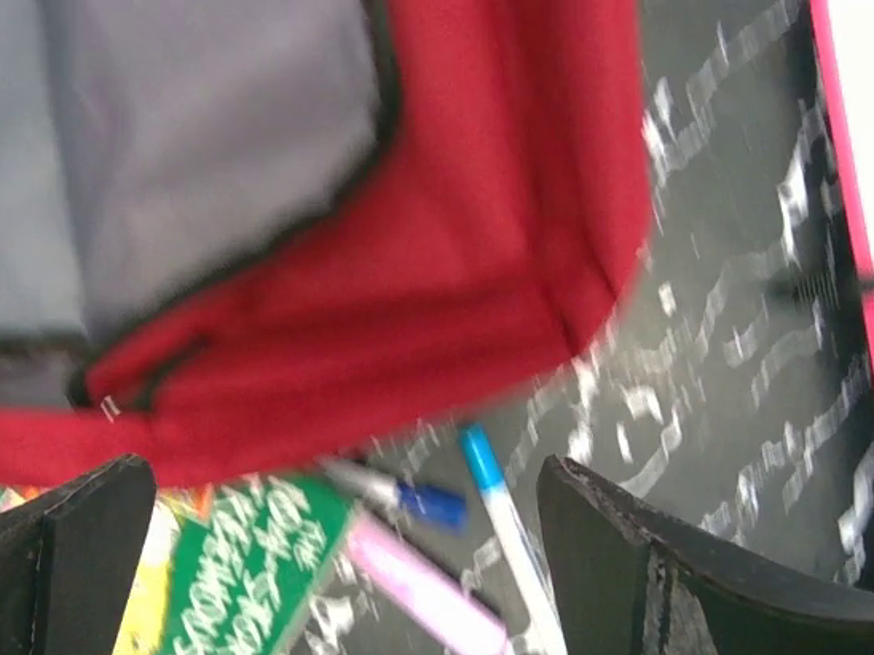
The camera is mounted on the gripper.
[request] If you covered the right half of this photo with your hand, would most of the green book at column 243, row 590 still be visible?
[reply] yes
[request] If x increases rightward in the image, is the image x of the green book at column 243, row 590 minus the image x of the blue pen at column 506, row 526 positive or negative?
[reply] negative
